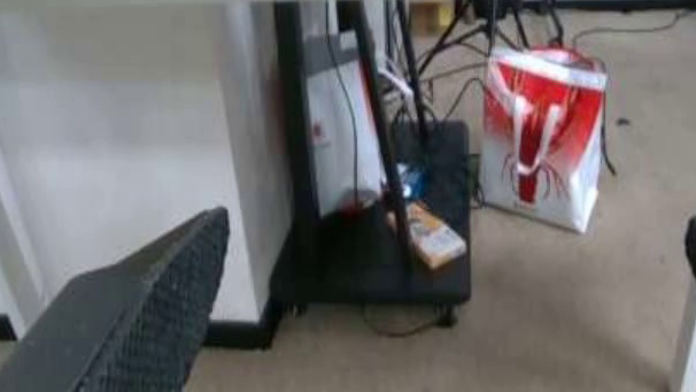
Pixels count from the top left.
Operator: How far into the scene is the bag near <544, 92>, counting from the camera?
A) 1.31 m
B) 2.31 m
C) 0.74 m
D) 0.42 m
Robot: A
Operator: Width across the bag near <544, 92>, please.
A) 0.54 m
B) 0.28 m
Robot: B
